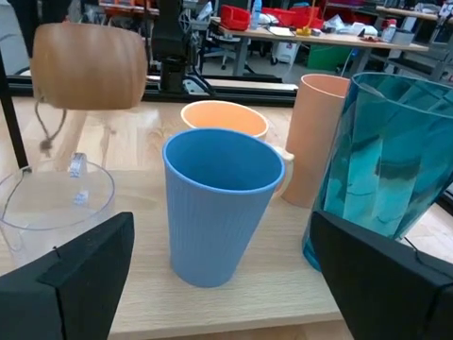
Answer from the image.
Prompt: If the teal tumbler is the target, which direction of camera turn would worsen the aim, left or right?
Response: left

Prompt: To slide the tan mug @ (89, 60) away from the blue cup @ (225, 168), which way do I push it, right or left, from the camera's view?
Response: left

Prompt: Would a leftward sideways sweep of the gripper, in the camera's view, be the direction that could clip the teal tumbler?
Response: no

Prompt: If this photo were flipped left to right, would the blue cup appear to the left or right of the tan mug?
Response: left

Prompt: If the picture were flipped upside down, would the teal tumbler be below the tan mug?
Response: no

